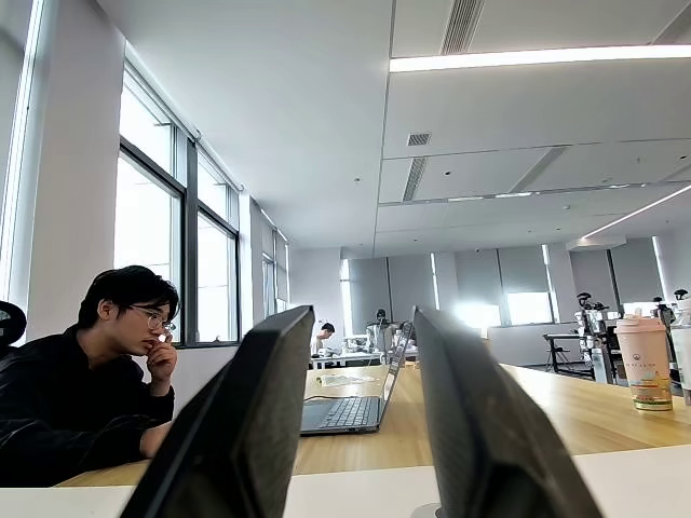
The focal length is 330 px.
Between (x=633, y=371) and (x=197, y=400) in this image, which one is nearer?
(x=197, y=400)

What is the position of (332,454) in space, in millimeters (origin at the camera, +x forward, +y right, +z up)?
(454, -29, -240)

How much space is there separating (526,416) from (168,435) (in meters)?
0.06

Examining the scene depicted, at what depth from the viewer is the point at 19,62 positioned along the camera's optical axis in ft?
4.67

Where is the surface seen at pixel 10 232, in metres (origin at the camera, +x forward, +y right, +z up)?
(1.412, -1.502, 0.216)

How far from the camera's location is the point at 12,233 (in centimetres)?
142.0

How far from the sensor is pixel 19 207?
1440 mm

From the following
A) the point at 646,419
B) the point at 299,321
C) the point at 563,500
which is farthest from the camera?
the point at 646,419

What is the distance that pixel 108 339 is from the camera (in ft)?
2.73

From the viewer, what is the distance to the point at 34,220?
1.43 metres

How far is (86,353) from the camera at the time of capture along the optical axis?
829mm

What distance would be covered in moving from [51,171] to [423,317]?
6.941ft

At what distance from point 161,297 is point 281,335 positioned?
3.108ft

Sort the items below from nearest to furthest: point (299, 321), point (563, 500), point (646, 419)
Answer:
point (563, 500) < point (299, 321) < point (646, 419)

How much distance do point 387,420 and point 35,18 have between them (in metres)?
2.40

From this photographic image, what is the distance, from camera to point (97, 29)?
185.8 cm

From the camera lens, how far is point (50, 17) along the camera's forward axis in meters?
1.53

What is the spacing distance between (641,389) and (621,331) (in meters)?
0.10

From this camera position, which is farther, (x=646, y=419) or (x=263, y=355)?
(x=646, y=419)

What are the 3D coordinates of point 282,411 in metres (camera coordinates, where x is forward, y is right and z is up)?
(0.069, -0.015, -0.027)

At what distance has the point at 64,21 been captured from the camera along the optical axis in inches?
64.37

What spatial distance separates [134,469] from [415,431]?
0.43 metres
